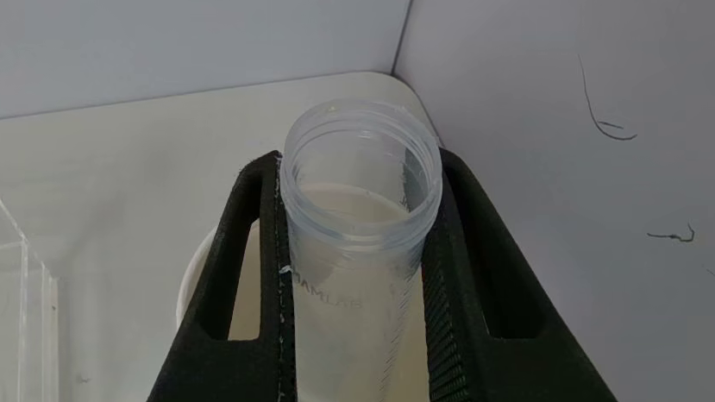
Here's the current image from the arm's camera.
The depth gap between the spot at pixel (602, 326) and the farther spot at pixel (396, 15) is 3.6 inches.
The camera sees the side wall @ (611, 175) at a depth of 7.5 inches.
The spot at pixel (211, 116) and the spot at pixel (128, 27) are 2.5 inches apart.
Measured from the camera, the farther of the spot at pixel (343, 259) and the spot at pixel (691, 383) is the spot at pixel (691, 383).
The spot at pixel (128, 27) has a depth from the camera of 10.1 inches.
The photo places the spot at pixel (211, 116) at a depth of 11.7 inches.
